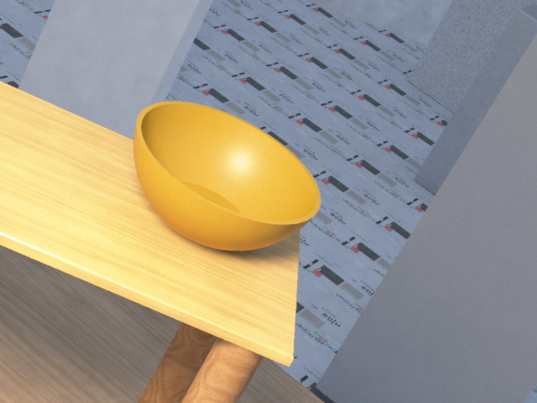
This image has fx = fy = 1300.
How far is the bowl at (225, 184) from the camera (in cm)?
75.2
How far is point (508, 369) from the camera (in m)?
2.173
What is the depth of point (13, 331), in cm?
104.3
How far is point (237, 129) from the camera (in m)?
0.830
